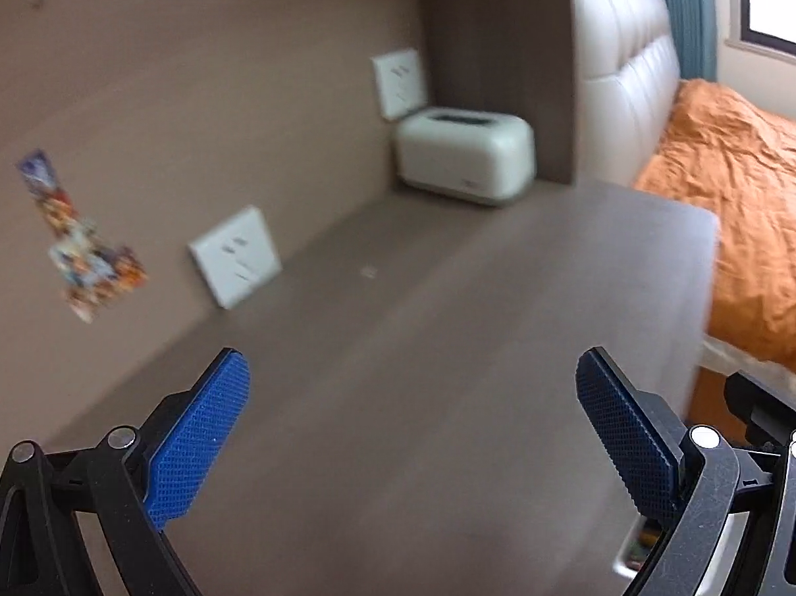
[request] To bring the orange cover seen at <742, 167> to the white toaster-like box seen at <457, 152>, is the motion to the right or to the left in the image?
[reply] left
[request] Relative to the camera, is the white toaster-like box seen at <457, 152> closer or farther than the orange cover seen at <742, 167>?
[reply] closer
